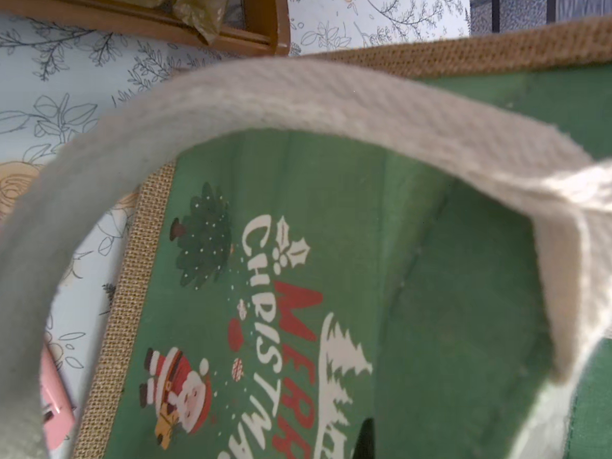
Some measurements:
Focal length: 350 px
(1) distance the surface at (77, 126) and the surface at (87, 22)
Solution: around 2.0 in
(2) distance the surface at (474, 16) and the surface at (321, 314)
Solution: around 25.2 in
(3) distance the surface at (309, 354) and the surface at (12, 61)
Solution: around 7.9 in
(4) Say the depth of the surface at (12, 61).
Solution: around 8.1 in
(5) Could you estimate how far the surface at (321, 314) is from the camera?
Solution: around 4.8 in
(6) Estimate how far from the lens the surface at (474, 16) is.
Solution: around 22.0 in
